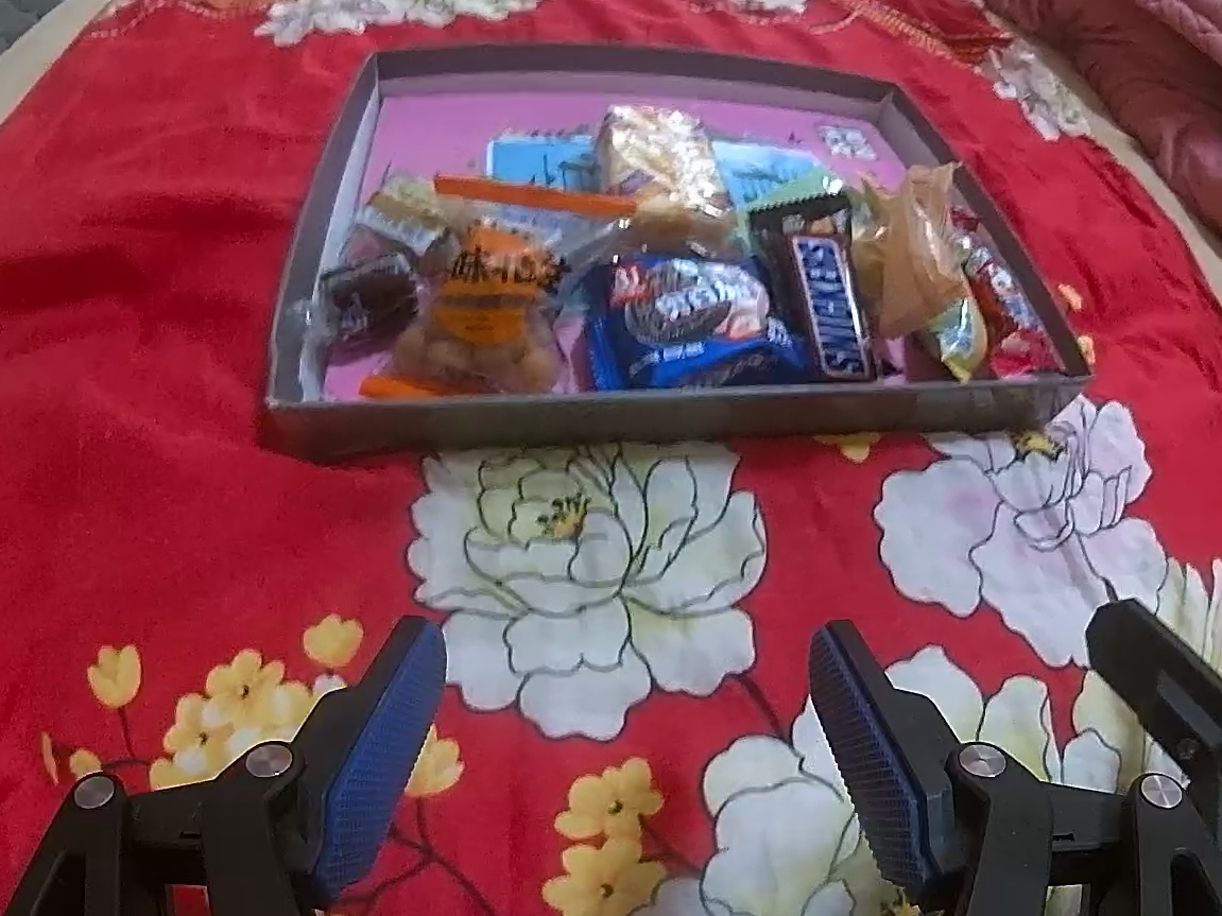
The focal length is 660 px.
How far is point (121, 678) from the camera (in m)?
0.134
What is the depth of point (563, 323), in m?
0.229
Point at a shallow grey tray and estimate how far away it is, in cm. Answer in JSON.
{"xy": [313, 427], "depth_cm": 17.2}
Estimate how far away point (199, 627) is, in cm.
14.9
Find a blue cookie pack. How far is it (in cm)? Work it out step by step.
Position in the image: (667, 322)
Edge pixels: (588, 323), (778, 317)
Size in the image = sqrt((778 - 588)**2 + (323 - 317)**2) = 190 px
Actual size ~ 6.3 cm
Distance = focal length * actual size / size in the image = 660 * 6.3 / 190 = 21.9 cm
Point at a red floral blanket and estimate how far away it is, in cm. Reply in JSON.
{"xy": [83, 283], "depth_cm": 20.2}
